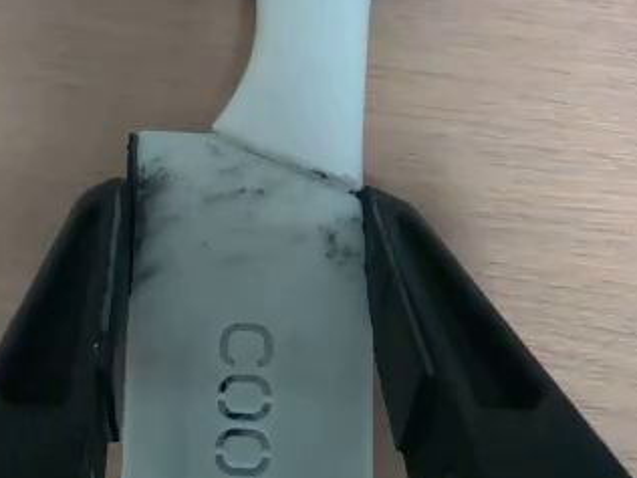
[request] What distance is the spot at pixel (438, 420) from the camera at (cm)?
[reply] 8.9
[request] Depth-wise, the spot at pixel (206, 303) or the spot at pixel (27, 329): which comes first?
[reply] spot at pixel (27, 329)
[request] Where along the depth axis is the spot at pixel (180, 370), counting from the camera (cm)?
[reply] 11.2
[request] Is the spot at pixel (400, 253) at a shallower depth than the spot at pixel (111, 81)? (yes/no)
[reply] Yes
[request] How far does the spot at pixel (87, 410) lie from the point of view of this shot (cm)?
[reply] 7.6
